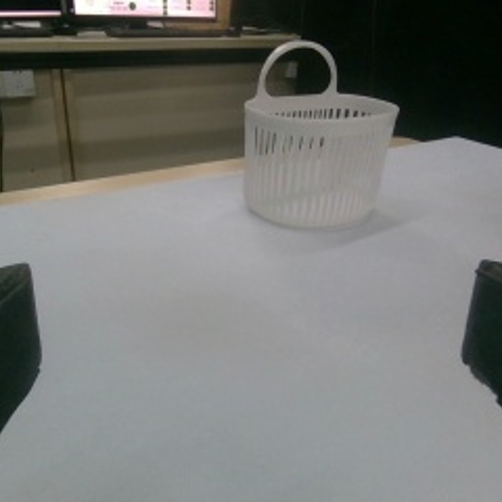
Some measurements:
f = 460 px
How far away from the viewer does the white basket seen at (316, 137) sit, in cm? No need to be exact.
34 centimetres
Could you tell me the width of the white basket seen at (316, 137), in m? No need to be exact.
0.12 metres
